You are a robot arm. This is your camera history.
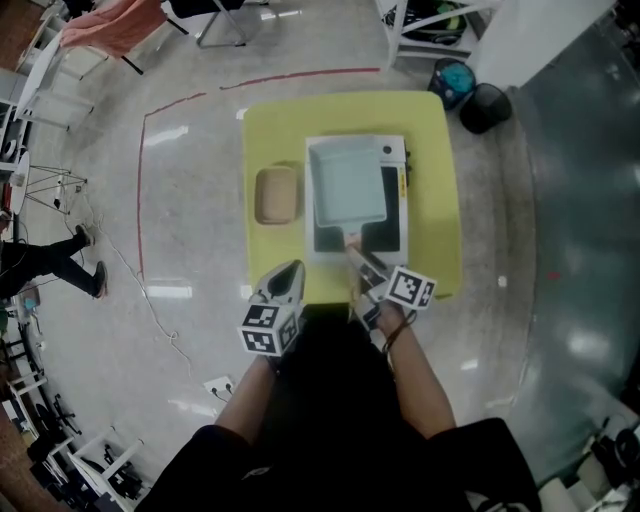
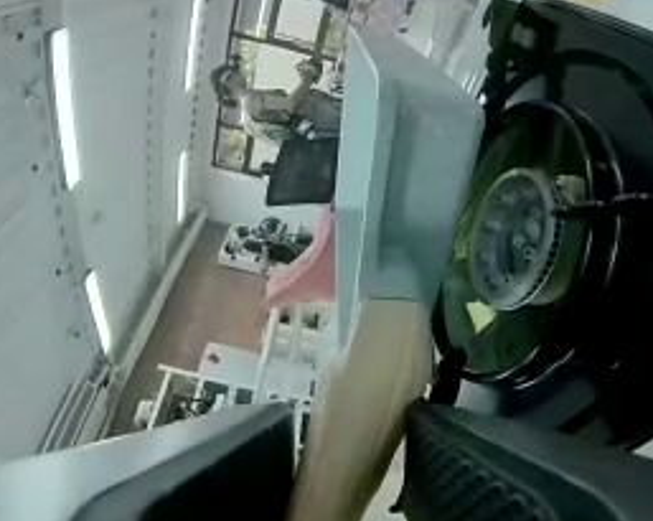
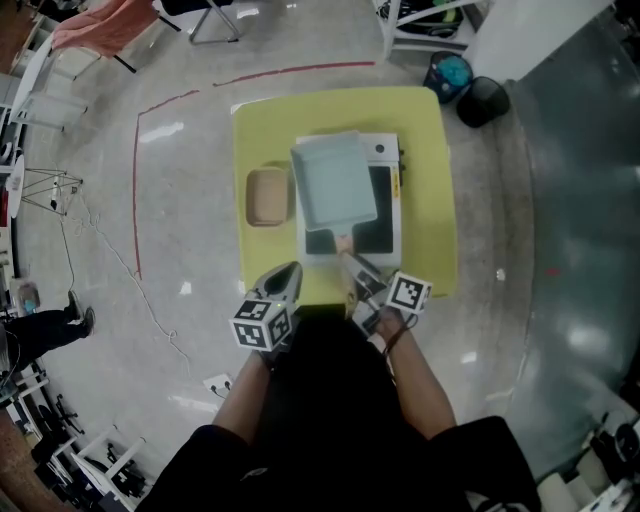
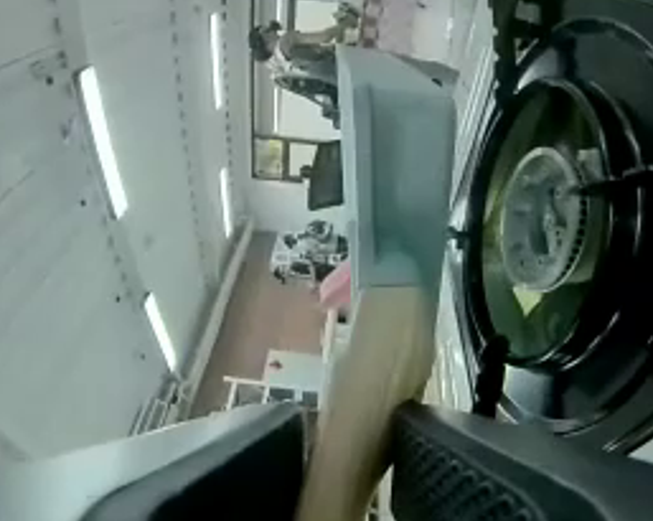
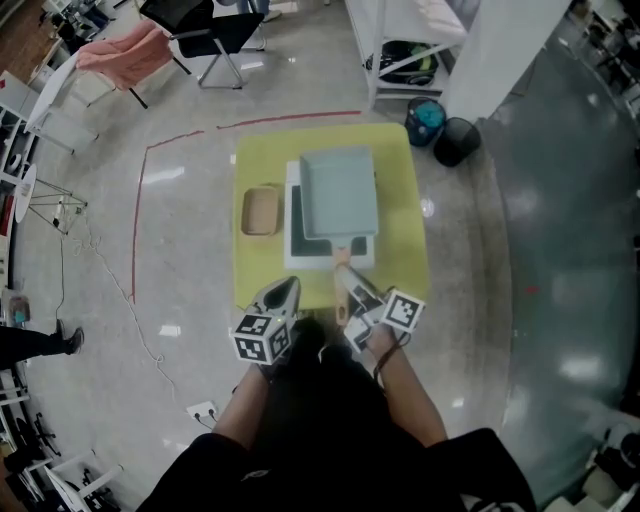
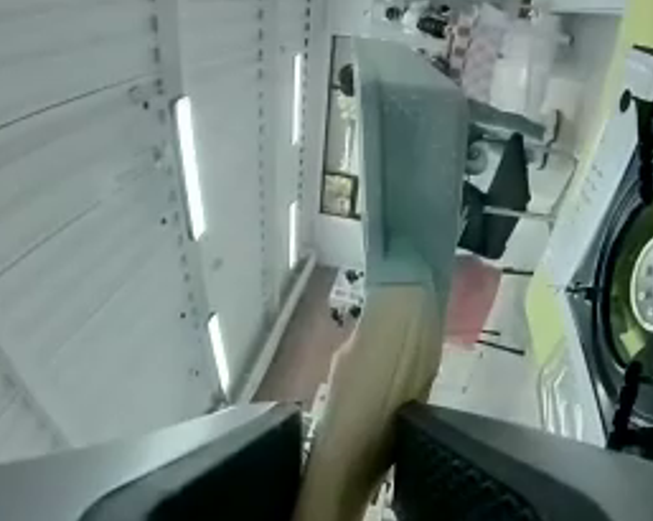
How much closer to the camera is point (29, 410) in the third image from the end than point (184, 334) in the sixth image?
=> 1.58 m
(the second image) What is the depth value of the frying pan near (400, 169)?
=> 0.11 m
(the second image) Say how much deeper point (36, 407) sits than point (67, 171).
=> 0.70 m
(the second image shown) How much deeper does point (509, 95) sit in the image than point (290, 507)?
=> 0.09 m
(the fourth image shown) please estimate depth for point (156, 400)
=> 4.37 m
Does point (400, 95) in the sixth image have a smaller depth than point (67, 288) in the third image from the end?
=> yes
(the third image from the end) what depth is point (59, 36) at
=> 2.12 m
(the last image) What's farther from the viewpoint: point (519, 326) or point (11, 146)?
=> point (519, 326)
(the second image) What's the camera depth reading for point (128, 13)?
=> 3.06 m
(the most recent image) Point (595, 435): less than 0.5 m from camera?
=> yes
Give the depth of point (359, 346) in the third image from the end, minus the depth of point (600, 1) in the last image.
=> -1.11 m
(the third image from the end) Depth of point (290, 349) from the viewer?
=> 5.00 m
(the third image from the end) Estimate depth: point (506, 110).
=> 0.18 m
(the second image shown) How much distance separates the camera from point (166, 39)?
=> 3.85 m
